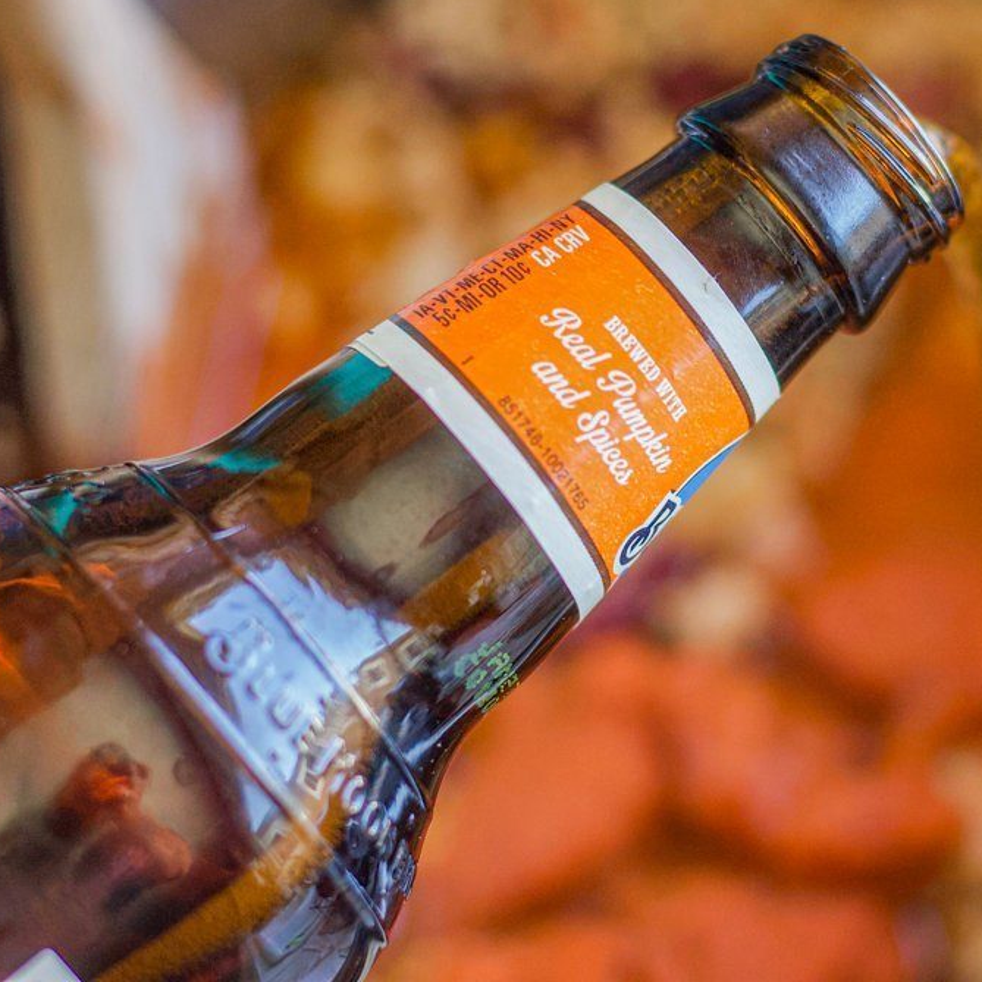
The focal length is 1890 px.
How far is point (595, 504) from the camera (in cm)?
19.7
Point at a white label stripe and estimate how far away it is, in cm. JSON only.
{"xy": [489, 455], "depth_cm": 19.5}
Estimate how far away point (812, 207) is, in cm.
20.9
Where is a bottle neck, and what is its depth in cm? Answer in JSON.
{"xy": [543, 405], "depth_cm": 19.5}
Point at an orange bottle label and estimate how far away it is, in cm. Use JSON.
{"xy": [587, 375], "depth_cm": 19.7}
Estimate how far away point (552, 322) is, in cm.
19.8
